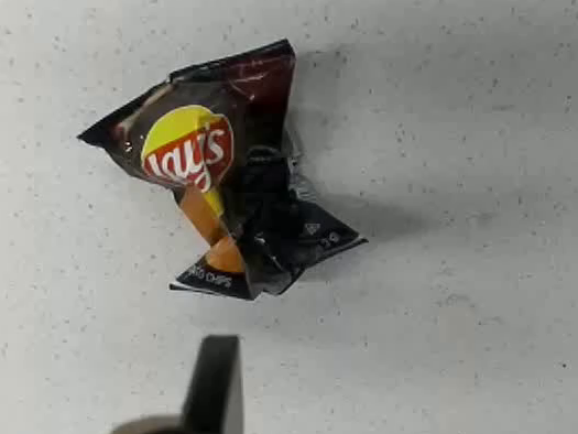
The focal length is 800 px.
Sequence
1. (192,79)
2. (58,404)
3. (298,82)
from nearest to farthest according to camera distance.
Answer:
(192,79) → (298,82) → (58,404)

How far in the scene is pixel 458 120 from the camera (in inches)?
18.74

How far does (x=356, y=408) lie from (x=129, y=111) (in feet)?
0.874

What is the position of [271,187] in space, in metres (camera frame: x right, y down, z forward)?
(-0.010, -0.016, 0.454)

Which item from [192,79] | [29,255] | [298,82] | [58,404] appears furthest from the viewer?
[58,404]

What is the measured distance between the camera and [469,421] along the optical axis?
574mm

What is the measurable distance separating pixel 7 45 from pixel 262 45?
0.139m

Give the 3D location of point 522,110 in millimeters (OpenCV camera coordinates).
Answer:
(137, -62, 475)

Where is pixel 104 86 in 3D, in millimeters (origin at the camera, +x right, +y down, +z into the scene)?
(-104, -73, 460)

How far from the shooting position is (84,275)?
511 millimetres

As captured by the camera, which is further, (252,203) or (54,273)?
(54,273)

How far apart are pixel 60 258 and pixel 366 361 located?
0.214 metres

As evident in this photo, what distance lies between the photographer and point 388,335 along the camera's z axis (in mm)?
540

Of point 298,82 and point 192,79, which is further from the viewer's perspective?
point 298,82

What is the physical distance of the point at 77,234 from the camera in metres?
0.499

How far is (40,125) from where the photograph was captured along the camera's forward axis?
46.9 centimetres

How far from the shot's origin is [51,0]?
44.0cm

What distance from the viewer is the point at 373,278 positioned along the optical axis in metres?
0.520

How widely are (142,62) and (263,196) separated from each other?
0.100m

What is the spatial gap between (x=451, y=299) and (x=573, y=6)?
0.637 feet

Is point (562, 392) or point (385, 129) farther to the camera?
point (562, 392)

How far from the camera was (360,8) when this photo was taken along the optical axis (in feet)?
1.466

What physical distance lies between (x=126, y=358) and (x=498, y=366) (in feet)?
0.843
